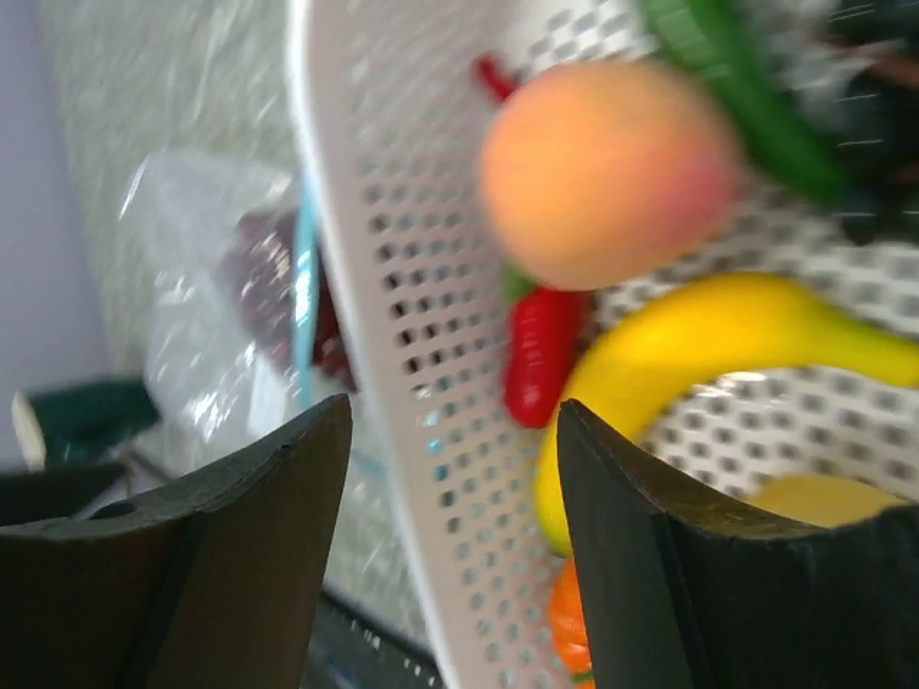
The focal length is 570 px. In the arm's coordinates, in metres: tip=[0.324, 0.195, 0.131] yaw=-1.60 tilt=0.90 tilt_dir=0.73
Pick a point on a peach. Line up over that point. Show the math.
Peach: at (613, 164)
Where the gripper would land: (602, 347)
Offset right in the image ≈ 0.021 m
Offset up in the image ≈ 0.063 m
Image right, in the arm's axes = (cos(yaw), sin(yaw)) = (cos(-1.60), sin(-1.60)) = (-0.029, -1.000)
Image up, in the arm's axes = (-sin(yaw), cos(yaw)) = (1.000, -0.029)
Move = offset right · image right + offset up · image up = 0.021 · (-0.029, -1.000) + 0.063 · (1.000, -0.029) = (0.062, -0.023) m
Target = tip + move = (0.324, 0.195) + (0.062, -0.023) = (0.386, 0.172) m
Length of the move = √(0.062² + (-0.023)²) = 0.066 m
Already lined up (within 0.02 m)? 0.066 ≥ 0.02, so no
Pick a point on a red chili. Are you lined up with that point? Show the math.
Red chili: at (547, 319)
Where the gripper would land: (602, 347)
Offset right in the image ≈ -0.027 m
Offset up in the image ≈ 0.006 m
Image right, in the arm's axes = (cos(yaw), sin(yaw)) = (cos(-1.60), sin(-1.60)) = (-0.029, -1.000)
Image up, in the arm's axes = (-sin(yaw), cos(yaw)) = (1.000, -0.029)
Move = offset right · image right + offset up · image up = -0.027 · (-0.029, -1.000) + 0.006 · (1.000, -0.029) = (0.007, 0.027) m
Target = tip + move = (0.324, 0.195) + (0.007, 0.027) = (0.331, 0.222) m
Length of the move = √(0.007² + 0.027²) = 0.028 m
Lined up (within 0.02 m)? 0.028 ≥ 0.02, so no
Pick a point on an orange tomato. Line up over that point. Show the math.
Orange tomato: at (566, 616)
Where the gripper would land: (602, 347)
Offset right in the image ≈ -0.001 m
Offset up in the image ≈ -0.110 m
Image right, in the arm's axes = (cos(yaw), sin(yaw)) = (cos(-1.60), sin(-1.60)) = (-0.029, -1.000)
Image up, in the arm's axes = (-sin(yaw), cos(yaw)) = (1.000, -0.029)
Move = offset right · image right + offset up · image up = -0.001 · (-0.029, -1.000) + (-0.110) · (1.000, -0.029) = (-0.110, 0.004) m
Target = tip + move = (0.324, 0.195) + (-0.110, 0.004) = (0.214, 0.199) m
Length of the move = √((-0.110)² + 0.004²) = 0.110 m
Already lined up (within 0.02 m)? 0.110 ≥ 0.02, so no
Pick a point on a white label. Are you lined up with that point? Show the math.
White label: at (269, 391)
Where the gripper would land: (602, 347)
Offset right in the image ≈ -0.304 m
Offset up in the image ≈ -0.099 m
Image right, in the arm's axes = (cos(yaw), sin(yaw)) = (cos(-1.60), sin(-1.60)) = (-0.029, -1.000)
Image up, in the arm's axes = (-sin(yaw), cos(yaw)) = (1.000, -0.029)
Move = offset right · image right + offset up · image up = -0.304 · (-0.029, -1.000) + (-0.099) · (1.000, -0.029) = (-0.090, 0.307) m
Target = tip + move = (0.324, 0.195) + (-0.090, 0.307) = (0.234, 0.502) m
Length of the move = √((-0.090)² + 0.307²) = 0.320 m
Lined up (within 0.02 m)? 0.320 ≥ 0.02, so no
